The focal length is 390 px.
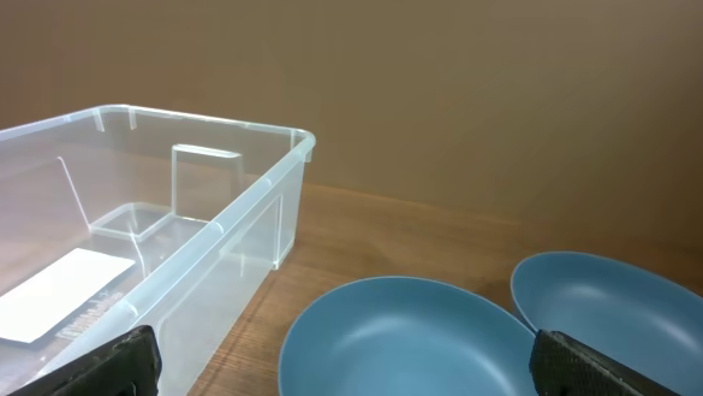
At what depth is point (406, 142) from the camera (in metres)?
0.600

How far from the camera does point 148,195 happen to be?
505 millimetres

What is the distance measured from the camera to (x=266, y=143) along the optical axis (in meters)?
0.431

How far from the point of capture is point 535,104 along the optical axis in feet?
1.751

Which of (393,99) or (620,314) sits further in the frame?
(393,99)

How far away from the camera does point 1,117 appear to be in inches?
30.06

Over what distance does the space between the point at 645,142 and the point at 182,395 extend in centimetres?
61.6

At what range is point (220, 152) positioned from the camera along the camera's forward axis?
17.62 inches

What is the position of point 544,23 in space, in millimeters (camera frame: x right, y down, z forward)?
(245, -220, 489)

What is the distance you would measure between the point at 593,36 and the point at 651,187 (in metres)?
0.233

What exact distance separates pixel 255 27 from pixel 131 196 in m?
0.297

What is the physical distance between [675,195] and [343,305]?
52.2 cm

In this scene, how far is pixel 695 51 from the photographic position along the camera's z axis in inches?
18.38

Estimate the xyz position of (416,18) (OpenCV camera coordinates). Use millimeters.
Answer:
(87, -239, 522)

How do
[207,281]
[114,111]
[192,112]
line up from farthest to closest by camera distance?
1. [192,112]
2. [114,111]
3. [207,281]

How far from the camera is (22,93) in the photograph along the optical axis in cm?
72.8

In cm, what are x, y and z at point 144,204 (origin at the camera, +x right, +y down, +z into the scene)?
(-27.1, 0.8, 51.2)

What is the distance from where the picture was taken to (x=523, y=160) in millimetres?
571

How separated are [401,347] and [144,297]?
0.729ft

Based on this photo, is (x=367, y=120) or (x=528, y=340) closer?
(x=528, y=340)

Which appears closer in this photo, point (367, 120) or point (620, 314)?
point (620, 314)

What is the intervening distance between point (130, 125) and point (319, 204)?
0.844 ft

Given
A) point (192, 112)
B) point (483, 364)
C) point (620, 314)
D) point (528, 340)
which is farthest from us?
point (192, 112)
